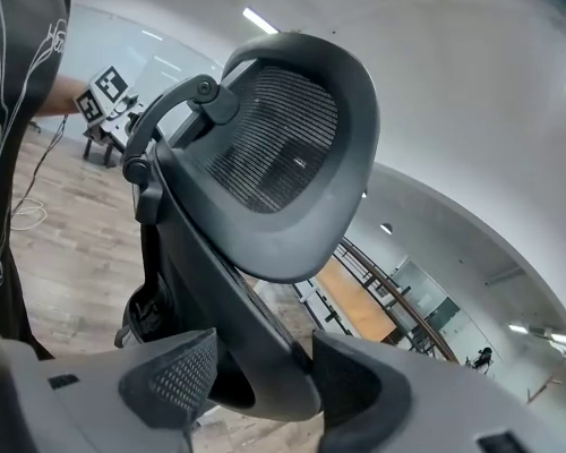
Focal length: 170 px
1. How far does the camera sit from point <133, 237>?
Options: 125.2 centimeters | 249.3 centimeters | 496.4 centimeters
125.2 centimeters
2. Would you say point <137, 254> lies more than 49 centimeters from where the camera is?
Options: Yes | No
Yes
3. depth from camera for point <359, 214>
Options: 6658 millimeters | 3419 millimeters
6658 millimeters
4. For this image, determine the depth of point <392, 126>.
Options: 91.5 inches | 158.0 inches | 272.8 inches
91.5 inches
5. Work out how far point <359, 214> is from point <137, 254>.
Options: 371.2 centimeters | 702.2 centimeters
702.2 centimeters
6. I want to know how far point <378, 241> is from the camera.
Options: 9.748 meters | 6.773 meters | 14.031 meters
6.773 meters
